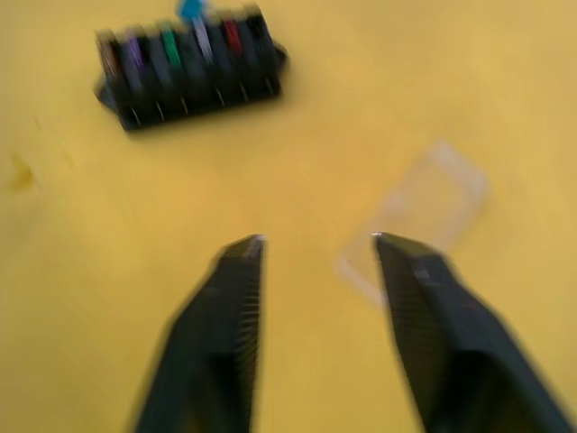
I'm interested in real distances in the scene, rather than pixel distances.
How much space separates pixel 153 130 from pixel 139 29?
0.068 m

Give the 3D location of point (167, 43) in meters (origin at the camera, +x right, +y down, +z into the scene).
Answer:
(-0.061, -0.084, 0.176)

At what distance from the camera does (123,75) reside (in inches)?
6.90

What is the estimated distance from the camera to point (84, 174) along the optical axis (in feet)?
0.636

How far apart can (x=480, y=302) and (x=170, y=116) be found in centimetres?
17.3

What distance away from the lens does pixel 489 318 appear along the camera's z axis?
0.063m

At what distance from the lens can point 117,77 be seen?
0.173 metres

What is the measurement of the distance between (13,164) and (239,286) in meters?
0.190

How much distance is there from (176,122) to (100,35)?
0.074 m

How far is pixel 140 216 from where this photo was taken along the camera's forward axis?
190 millimetres

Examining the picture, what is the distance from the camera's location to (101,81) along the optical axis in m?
0.208

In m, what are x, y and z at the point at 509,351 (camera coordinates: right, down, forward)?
(0.037, 0.023, 0.060)

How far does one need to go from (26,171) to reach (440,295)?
0.706 feet

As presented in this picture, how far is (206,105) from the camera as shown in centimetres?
19.2

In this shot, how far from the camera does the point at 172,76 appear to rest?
0.581ft

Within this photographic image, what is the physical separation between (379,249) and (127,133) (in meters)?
0.167

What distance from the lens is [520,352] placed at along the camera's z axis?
6.1cm

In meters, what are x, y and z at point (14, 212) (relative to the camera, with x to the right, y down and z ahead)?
(-0.145, 0.000, 0.186)
